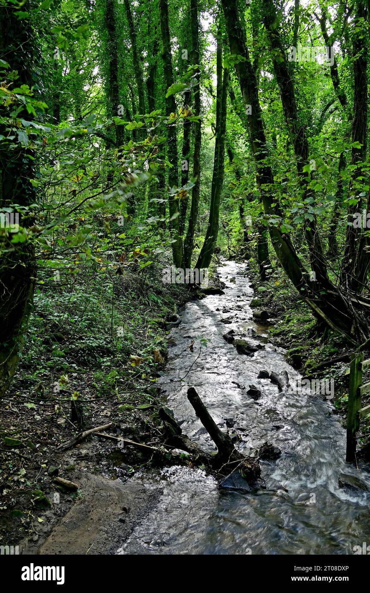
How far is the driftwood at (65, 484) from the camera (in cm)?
409.8
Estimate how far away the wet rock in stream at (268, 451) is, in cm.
541.8
